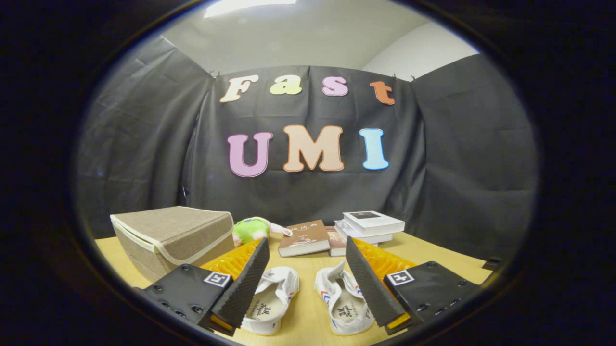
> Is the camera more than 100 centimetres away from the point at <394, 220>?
No
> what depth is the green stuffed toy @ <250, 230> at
47.0 centimetres
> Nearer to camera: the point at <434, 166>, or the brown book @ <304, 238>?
The brown book @ <304, 238>
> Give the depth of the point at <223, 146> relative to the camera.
92.3 centimetres
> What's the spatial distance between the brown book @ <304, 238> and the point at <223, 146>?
85.1 centimetres
